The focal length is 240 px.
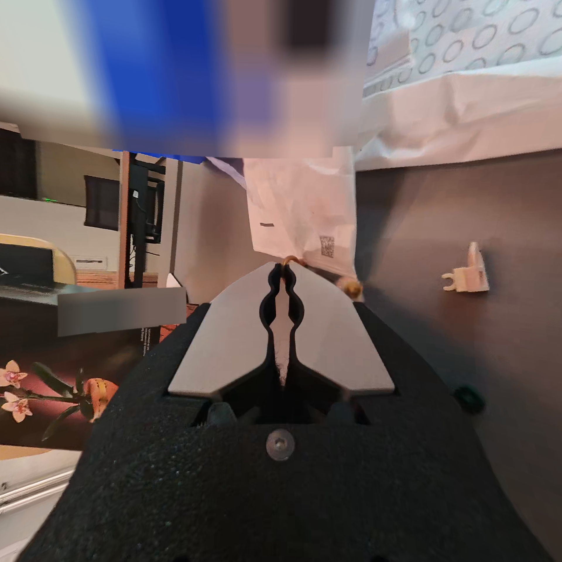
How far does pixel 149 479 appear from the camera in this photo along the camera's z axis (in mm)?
45

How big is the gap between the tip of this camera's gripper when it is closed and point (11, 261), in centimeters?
36.6

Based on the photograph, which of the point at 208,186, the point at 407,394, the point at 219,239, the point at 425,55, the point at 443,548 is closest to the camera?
the point at 443,548

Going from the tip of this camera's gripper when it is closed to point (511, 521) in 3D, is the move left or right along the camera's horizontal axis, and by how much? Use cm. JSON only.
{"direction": "right", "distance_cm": 4.1}

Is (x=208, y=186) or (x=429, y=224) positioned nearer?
(x=429, y=224)

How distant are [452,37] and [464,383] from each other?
121 mm

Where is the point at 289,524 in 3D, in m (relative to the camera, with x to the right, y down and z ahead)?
(0.002, 0.041, 0.040)

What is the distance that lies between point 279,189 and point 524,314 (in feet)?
0.359

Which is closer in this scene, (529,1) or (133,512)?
(133,512)

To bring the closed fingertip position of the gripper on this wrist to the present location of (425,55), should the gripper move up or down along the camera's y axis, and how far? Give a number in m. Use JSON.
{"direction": "up", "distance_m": 0.076}

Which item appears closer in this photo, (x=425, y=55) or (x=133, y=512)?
(x=133, y=512)

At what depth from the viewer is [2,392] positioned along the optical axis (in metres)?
0.258

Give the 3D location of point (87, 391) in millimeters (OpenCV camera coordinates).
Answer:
(-218, 124, 266)

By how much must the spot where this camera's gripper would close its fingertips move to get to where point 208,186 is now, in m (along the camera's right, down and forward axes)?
(-0.097, -0.117, 0.169)

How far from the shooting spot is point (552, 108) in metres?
0.061

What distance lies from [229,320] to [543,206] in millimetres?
103

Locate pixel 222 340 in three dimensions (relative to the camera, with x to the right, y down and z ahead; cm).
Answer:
(-2.0, 2.0, 7.9)

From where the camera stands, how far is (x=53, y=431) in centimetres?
27.6

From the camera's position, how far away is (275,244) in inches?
6.57

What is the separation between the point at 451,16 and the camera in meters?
0.083

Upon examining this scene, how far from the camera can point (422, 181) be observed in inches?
3.73

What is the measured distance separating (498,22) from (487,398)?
11.9 centimetres

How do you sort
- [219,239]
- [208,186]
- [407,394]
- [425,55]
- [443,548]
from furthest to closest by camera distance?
[208,186] → [219,239] → [425,55] → [407,394] → [443,548]

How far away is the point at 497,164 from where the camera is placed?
7.6cm

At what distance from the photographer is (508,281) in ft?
0.242

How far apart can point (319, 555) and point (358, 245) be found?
0.107 meters

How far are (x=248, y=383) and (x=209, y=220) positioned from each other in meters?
0.275
